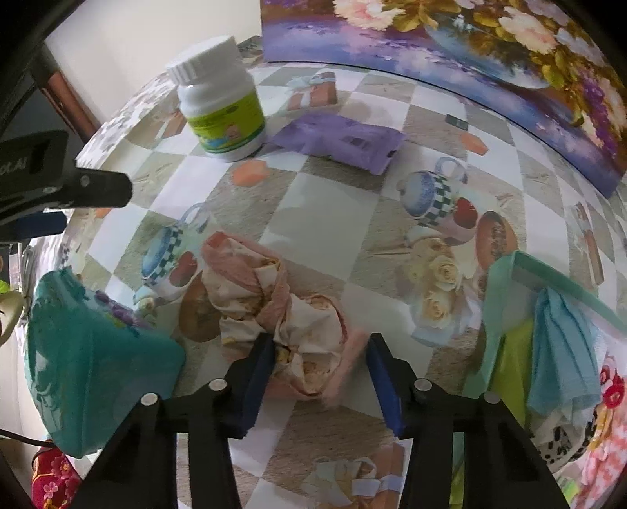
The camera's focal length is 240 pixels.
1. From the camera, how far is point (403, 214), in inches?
5.9 inches.
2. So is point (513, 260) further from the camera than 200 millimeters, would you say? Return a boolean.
False
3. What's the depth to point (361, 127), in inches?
6.2 inches.
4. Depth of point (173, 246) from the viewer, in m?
0.158 meters.
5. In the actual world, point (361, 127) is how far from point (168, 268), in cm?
18.0 centimeters.
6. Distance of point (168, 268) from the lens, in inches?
6.0 inches.
